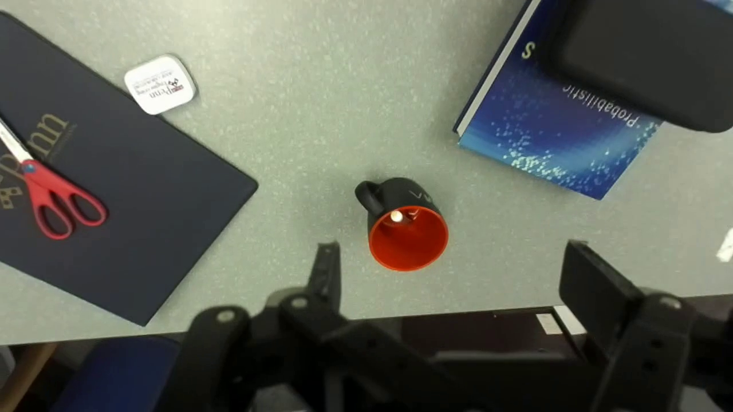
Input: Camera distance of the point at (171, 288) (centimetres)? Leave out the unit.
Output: 55.7
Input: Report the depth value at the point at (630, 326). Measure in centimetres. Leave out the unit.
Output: 9.8
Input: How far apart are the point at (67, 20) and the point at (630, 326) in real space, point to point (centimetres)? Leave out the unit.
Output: 50.5
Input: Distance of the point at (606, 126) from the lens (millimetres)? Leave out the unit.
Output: 466
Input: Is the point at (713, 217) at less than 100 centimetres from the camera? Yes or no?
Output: Yes
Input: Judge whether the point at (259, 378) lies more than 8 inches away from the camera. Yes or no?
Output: No
